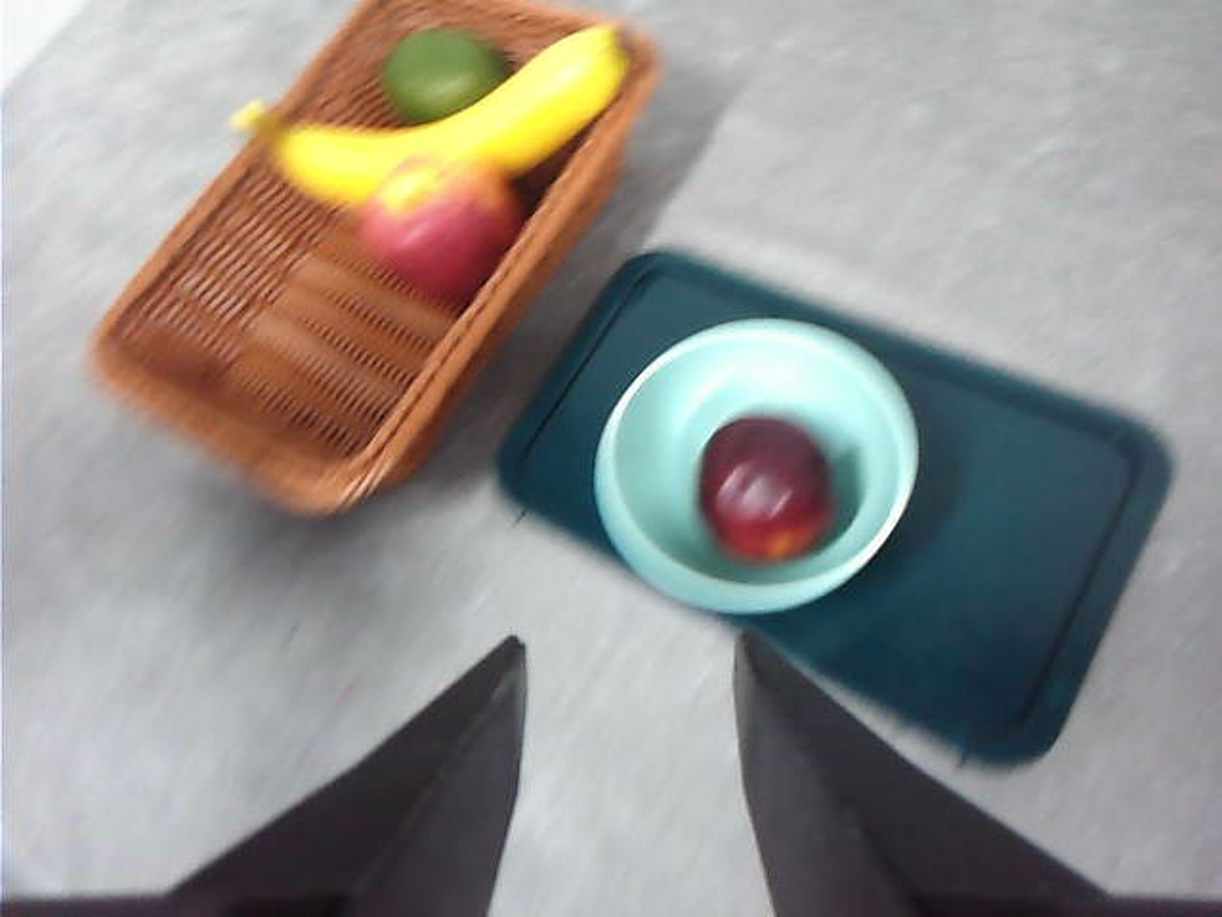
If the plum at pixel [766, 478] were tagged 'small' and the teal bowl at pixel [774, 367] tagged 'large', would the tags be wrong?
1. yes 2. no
2. no
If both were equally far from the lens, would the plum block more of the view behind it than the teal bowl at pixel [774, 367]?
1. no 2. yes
1. no
